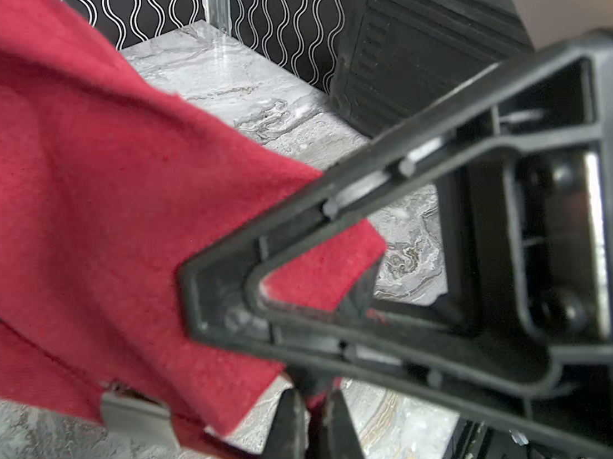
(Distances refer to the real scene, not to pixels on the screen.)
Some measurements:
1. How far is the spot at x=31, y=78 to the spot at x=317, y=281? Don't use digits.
eight centimetres
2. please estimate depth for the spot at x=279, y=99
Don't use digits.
sixty-one centimetres
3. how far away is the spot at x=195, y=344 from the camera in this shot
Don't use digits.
eight centimetres
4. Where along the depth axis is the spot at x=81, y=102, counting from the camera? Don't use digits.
eight centimetres
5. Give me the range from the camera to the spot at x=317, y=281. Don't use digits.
eight centimetres
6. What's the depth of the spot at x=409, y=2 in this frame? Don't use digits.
forty-two centimetres
